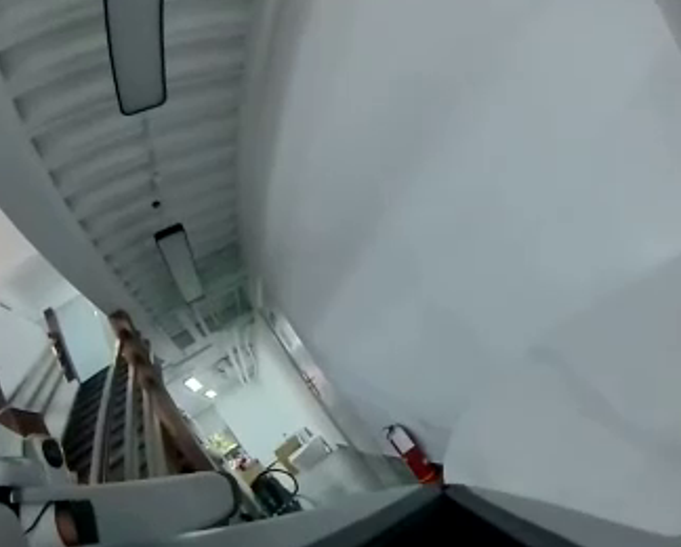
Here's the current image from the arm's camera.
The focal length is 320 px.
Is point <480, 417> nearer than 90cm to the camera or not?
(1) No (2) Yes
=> (2)
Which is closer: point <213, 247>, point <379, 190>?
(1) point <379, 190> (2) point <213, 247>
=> (1)
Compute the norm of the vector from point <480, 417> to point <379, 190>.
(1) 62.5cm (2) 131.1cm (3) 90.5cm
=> (3)
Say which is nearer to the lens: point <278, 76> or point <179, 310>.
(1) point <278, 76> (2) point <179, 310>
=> (1)
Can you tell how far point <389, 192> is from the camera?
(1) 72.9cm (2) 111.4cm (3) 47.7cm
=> (2)
